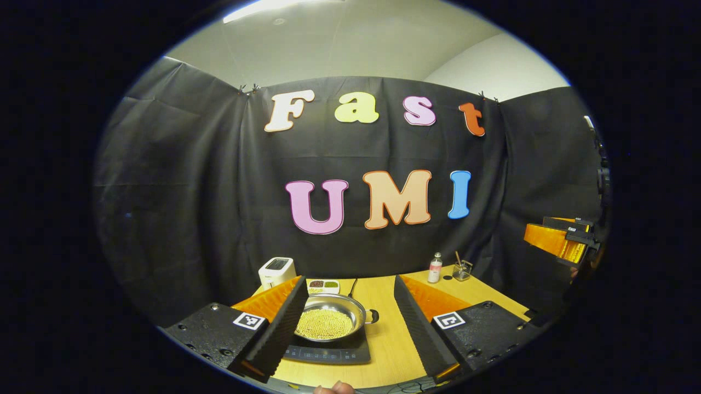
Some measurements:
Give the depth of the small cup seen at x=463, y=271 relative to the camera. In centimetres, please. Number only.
67.0
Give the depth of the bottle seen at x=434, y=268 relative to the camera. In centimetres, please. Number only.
68.9
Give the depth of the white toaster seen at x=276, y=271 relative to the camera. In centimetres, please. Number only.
61.0
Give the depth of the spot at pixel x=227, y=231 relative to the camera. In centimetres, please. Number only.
70.0
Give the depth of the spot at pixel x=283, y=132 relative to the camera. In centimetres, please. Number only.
79.7
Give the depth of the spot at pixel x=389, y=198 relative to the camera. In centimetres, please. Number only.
81.7
